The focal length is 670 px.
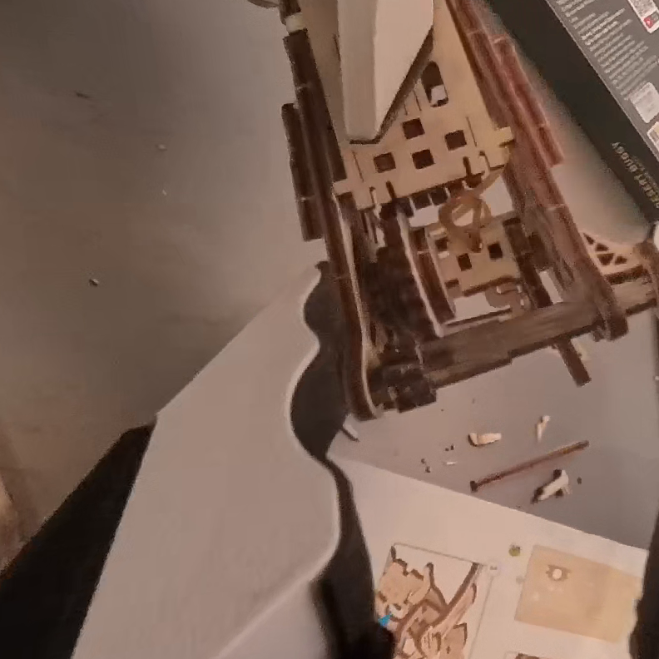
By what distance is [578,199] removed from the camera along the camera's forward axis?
0.283 metres

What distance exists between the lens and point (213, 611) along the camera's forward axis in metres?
0.071

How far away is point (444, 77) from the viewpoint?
0.430 feet

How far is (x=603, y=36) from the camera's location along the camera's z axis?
285mm

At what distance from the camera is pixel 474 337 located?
127mm

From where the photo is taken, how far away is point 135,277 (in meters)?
0.200

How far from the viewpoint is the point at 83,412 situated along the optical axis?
0.185 m

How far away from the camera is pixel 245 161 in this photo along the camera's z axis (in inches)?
8.83
